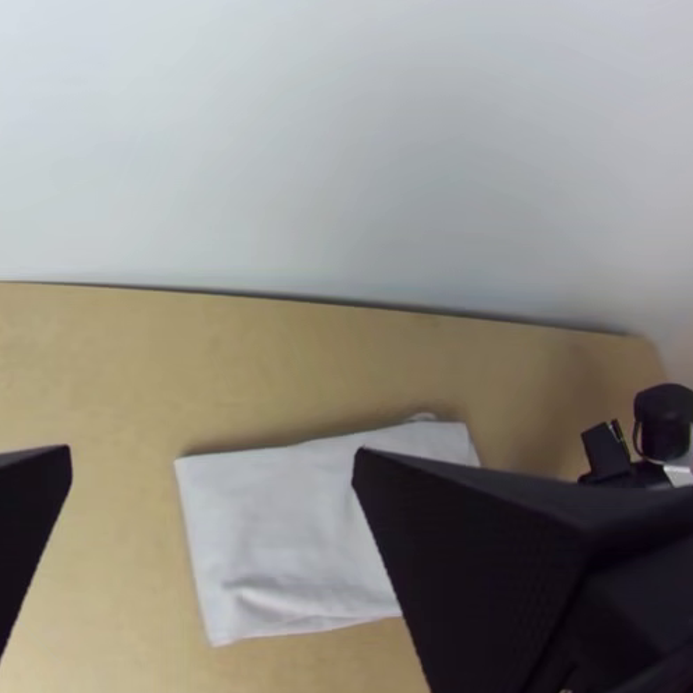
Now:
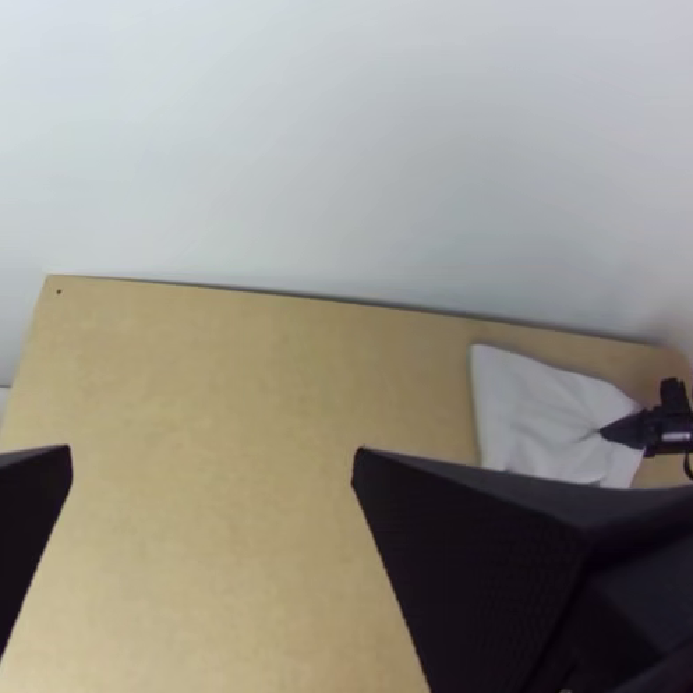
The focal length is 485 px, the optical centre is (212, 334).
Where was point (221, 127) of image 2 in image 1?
[139, 117]
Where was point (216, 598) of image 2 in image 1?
[150, 621]
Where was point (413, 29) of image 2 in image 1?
[349, 2]
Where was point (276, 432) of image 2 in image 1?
[210, 443]
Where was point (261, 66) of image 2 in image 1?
[179, 48]
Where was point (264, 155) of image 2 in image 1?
[188, 145]
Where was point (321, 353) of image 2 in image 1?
[259, 355]
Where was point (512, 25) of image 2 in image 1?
out of view
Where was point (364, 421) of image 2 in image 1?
[307, 428]
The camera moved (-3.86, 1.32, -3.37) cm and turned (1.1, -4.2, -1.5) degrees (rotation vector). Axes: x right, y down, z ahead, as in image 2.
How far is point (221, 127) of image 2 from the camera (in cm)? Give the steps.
Same point in image 1: (139, 117)
Lens distortion: too large to triangulate
Estimated depth ≈ 43.2 cm
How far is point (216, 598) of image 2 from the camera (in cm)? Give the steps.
Same point in image 1: (150, 621)
Lens distortion: too large to triangulate
Estimated depth ≈ 40.3 cm
